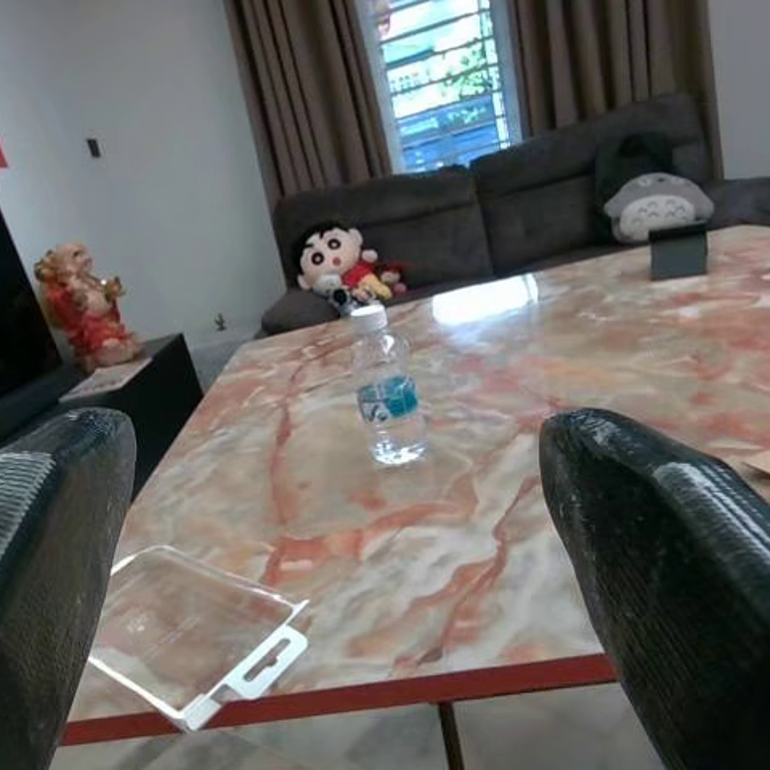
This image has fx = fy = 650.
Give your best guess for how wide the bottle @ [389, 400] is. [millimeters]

about 48mm

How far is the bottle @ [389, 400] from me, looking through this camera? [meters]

about 0.558m

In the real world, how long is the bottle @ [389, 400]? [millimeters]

about 143mm

